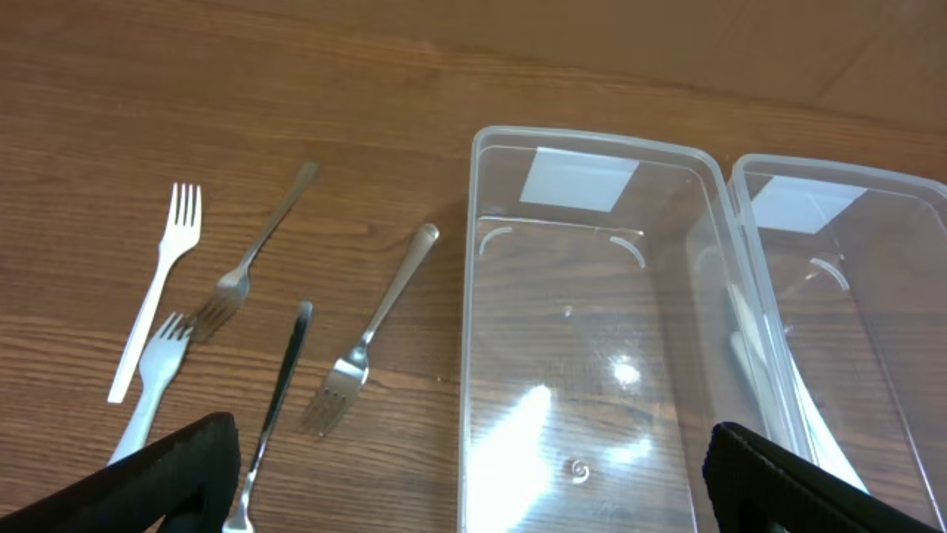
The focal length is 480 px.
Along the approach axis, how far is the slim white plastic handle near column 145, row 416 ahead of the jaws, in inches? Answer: 6.5
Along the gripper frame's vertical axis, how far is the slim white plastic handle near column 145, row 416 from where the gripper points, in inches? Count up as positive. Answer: -6.0
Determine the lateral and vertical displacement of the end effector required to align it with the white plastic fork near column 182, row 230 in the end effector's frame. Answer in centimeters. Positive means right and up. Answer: -23.4, -6.9
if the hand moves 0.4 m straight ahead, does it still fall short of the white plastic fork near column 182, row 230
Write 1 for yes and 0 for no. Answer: 0
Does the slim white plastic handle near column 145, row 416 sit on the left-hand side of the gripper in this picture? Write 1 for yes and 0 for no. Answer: 1
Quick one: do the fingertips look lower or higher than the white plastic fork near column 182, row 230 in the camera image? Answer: lower
